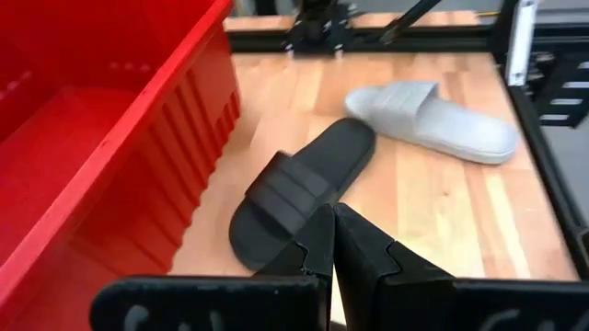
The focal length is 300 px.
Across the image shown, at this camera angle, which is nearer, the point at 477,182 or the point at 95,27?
the point at 477,182

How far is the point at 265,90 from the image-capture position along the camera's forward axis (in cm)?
60.2

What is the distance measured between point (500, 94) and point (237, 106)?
47.2cm

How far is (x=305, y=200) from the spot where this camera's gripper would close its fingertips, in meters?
0.244

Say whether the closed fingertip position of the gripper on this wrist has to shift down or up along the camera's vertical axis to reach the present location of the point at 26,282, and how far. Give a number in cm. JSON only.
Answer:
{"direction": "down", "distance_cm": 5.0}

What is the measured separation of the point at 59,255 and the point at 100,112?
473 millimetres

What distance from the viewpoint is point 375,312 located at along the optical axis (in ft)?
0.186

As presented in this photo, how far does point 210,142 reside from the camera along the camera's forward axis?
45.2cm

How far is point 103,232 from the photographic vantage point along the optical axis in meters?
0.255

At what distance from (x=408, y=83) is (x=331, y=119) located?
0.451ft

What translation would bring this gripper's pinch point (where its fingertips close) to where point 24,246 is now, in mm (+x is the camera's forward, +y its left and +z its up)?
(75, 181, -30)

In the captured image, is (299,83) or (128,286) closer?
(128,286)

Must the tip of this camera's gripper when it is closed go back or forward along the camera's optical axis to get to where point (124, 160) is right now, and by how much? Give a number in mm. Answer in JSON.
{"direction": "forward", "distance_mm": 137}

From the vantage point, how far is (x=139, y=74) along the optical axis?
0.573 meters

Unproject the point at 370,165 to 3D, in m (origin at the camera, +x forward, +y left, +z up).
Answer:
(0.455, -0.111, 0.003)

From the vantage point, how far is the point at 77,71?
23.60 inches

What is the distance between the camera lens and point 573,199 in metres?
0.382

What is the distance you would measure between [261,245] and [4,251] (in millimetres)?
362

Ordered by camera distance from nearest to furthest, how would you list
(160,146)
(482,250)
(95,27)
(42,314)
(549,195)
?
1. (42,314)
2. (160,146)
3. (482,250)
4. (549,195)
5. (95,27)

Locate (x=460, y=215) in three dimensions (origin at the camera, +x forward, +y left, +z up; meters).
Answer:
(0.387, -0.214, -0.062)

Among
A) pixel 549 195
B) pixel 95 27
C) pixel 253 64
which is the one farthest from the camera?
pixel 253 64

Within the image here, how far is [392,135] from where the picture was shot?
1.561ft

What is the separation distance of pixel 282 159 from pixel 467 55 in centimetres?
48.7

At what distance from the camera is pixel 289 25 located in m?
0.766

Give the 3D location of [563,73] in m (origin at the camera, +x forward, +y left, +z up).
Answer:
(0.605, -0.546, 0.195)

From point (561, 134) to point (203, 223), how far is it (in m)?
0.803

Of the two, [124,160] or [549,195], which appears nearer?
[124,160]
